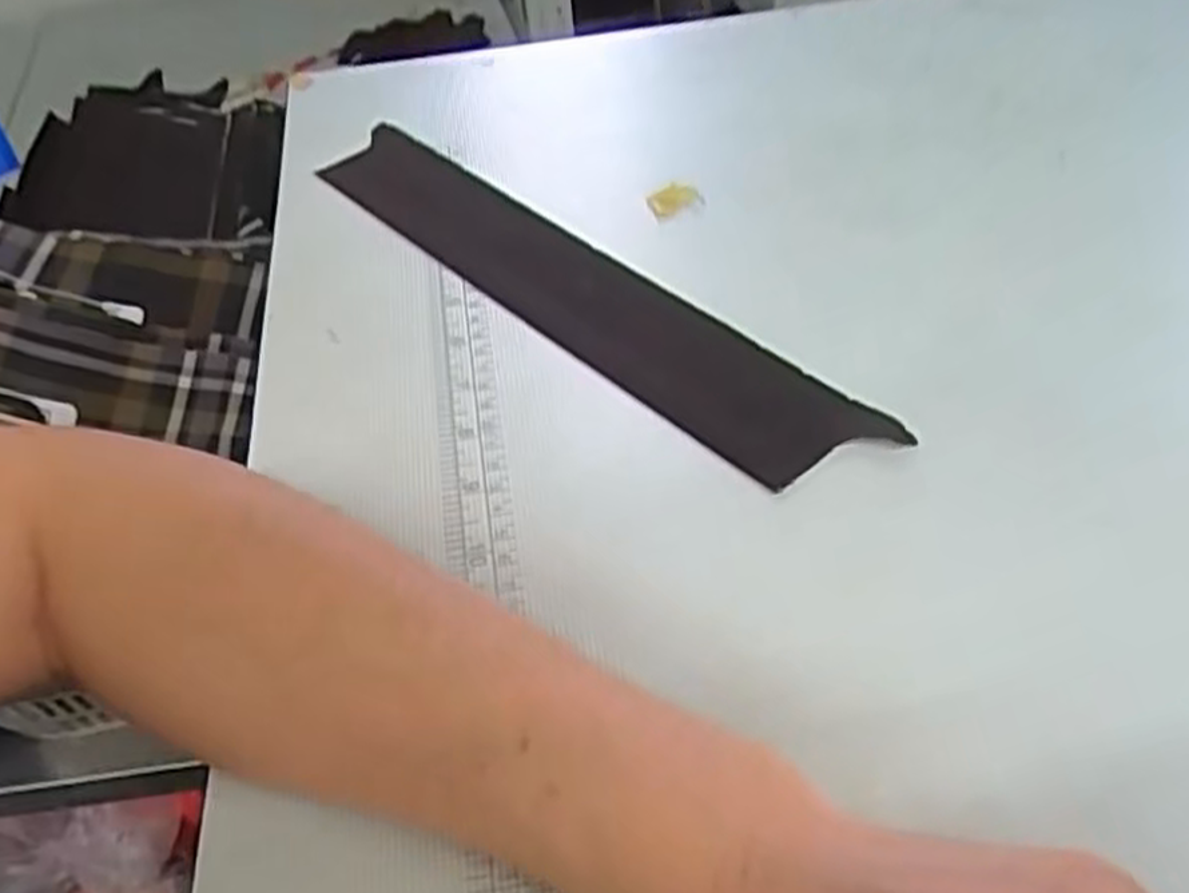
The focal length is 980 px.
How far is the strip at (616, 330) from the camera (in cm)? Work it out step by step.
Edge pixels: (333, 163), (829, 451)
Physical span: about 23.2 cm
Apparent span = sqrt((829 - 333)^2 + (451 - 163)^2) = 574 px
Depth = focal length * physical span / apparent span = 980 * 23.2 / 574 = 39.6 cm
